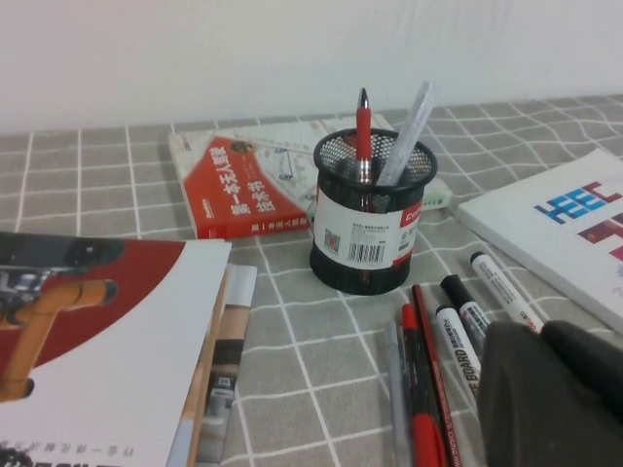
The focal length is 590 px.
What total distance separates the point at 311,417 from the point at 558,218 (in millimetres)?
314

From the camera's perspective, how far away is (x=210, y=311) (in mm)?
410

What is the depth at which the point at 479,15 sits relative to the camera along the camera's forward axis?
692 millimetres

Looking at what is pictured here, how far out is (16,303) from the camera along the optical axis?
1.360 feet

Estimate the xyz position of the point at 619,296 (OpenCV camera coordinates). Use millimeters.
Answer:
(240, 42, 455)

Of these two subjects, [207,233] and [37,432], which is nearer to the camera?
[37,432]

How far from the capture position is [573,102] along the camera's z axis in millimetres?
777

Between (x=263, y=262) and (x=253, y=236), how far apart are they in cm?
3.6

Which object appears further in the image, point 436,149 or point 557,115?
point 557,115

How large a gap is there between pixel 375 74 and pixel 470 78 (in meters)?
0.129

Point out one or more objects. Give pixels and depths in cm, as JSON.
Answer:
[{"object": "pale ruler-like stick", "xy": [409, 131], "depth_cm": 43.2}]

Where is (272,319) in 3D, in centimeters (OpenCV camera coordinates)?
(-2.4, 5.7, 43.1)

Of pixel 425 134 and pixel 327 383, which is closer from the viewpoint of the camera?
pixel 327 383

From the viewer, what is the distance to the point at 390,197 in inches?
15.94

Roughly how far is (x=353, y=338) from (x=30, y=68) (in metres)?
0.435

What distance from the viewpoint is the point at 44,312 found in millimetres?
407

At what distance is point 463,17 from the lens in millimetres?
690

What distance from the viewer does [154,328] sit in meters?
0.395
